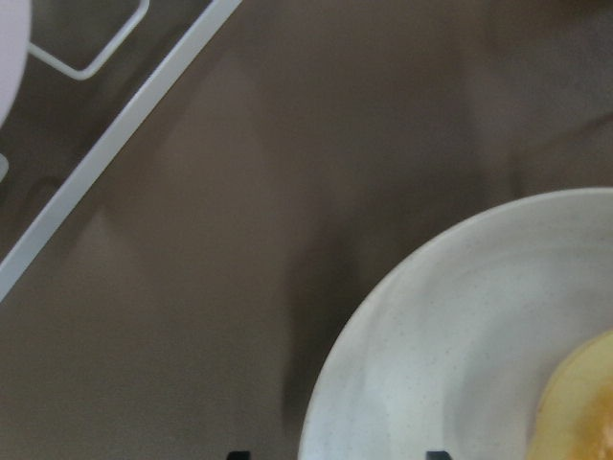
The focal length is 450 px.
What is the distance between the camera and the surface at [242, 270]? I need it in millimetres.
About 186 mm

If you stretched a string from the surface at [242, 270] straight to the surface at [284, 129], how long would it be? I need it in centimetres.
About 6.3 cm

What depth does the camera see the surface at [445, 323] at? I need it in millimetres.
About 173 mm

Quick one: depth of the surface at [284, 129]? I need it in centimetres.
About 19.2 cm

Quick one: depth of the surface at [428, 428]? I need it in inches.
About 6.8 in

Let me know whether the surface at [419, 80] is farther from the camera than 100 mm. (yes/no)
Yes

